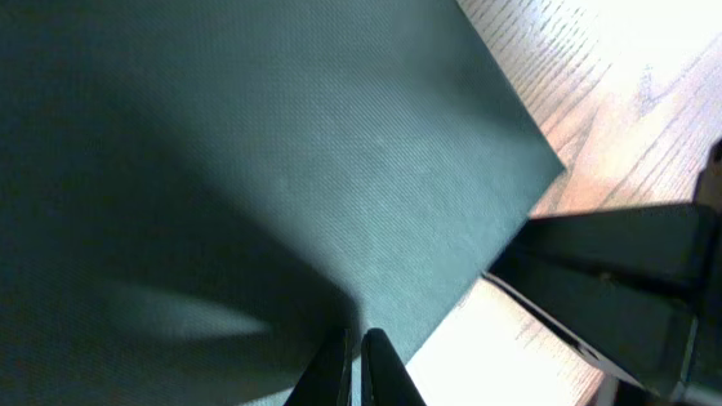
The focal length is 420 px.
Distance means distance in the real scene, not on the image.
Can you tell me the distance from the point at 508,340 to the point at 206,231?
24.8 cm

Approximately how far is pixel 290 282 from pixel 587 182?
9.80 inches

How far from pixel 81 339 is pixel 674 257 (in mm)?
130

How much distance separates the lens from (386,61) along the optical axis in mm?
91

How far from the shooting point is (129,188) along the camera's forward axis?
76 mm

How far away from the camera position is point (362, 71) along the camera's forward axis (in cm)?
9.0

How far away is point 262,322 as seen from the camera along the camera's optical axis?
0.290 feet

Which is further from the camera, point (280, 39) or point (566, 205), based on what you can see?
point (566, 205)

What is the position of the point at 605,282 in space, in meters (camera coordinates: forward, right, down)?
(0.107, 0.062, 0.020)

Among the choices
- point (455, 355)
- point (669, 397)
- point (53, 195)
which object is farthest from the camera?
point (455, 355)

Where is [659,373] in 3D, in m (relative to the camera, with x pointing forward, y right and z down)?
(0.094, 0.067, 0.038)

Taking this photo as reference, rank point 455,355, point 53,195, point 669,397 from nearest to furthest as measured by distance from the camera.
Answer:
point 53,195 → point 669,397 → point 455,355

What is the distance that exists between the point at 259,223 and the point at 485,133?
0.059 meters

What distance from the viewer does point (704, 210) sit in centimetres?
10.1

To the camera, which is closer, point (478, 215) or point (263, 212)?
point (263, 212)

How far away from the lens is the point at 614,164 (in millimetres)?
284

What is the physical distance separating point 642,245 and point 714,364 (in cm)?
2.9

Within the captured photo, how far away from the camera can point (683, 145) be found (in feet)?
1.041

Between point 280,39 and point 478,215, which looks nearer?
point 280,39

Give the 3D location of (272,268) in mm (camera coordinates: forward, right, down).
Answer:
(87, -18, 14)

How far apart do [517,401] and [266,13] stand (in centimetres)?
30.9

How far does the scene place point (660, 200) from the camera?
0.322 meters

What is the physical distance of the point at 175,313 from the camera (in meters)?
0.081
